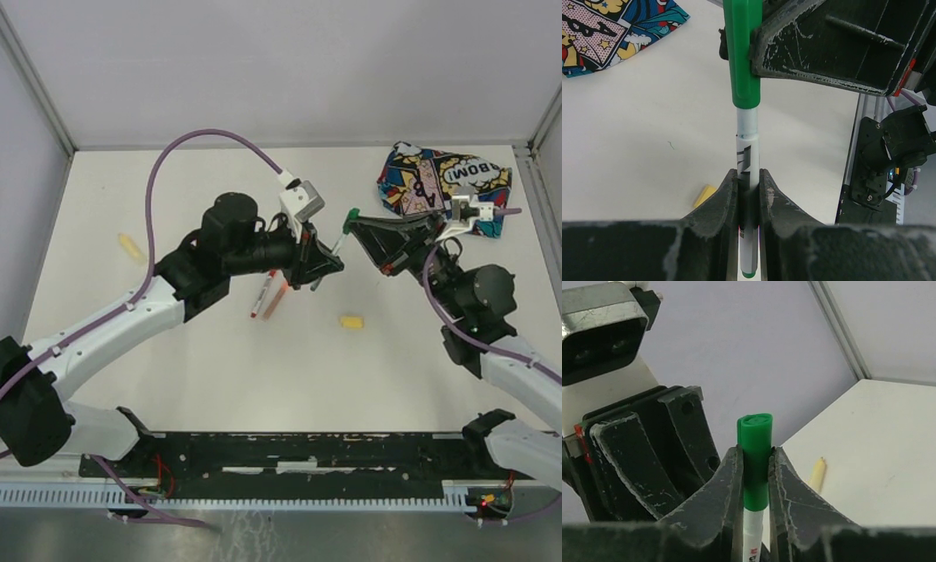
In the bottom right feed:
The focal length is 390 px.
Say how far the green cap seen at (755, 450) is from the spot at (604, 455). ~8.1 centimeters
Say how far the spot at (757, 461) is from the spot at (626, 553). ~10.8 centimeters
Say how far the spot at (738, 406) is from the spot at (628, 469). ~70.7 centimeters
Say how far the spot at (746, 428) is from the spot at (887, 407). ~71.1 centimeters
